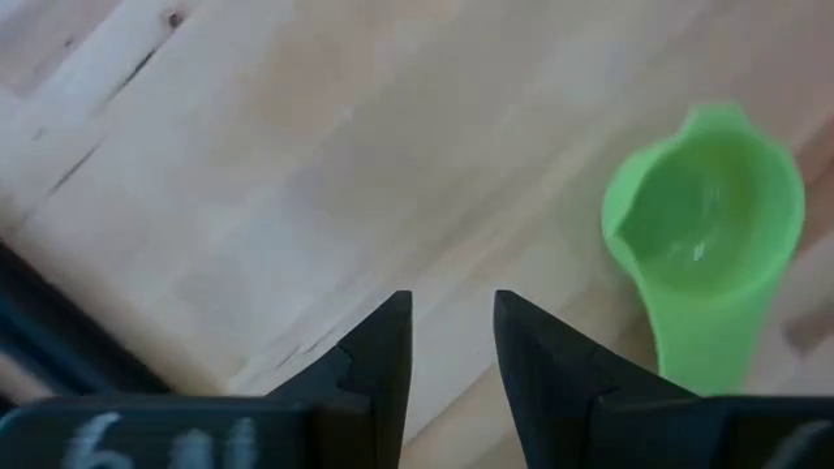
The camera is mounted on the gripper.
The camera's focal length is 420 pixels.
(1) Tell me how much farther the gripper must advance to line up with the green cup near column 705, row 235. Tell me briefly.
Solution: Approx. 69 millimeters.
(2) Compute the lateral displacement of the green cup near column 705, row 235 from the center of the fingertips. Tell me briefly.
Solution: 109 millimeters to the right, roughly.
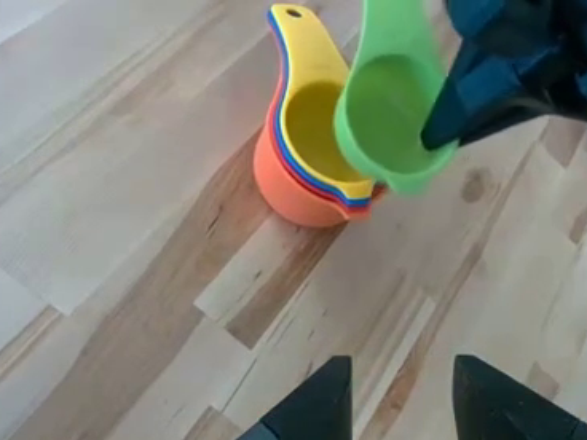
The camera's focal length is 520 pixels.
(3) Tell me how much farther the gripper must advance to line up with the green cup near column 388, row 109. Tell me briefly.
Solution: Approx. 196 millimeters.
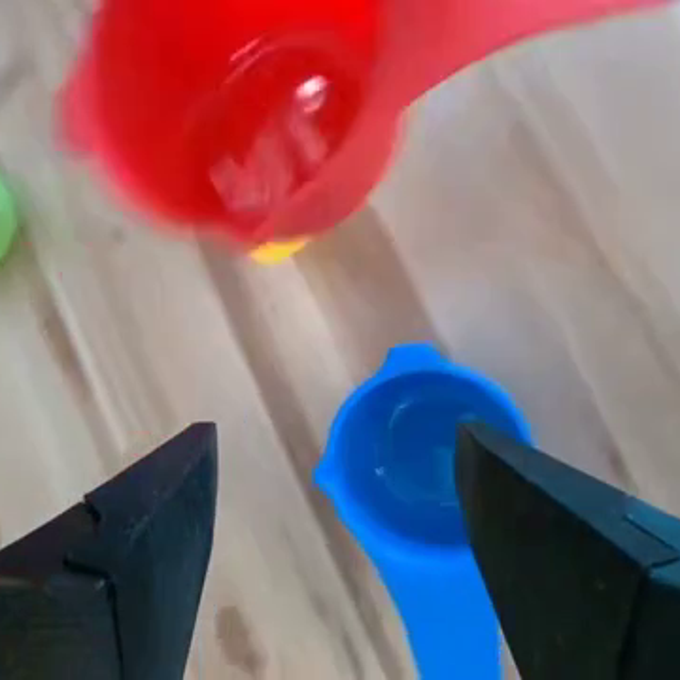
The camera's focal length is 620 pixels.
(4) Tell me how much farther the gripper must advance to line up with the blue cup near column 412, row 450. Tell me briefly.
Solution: Approx. 138 millimeters.
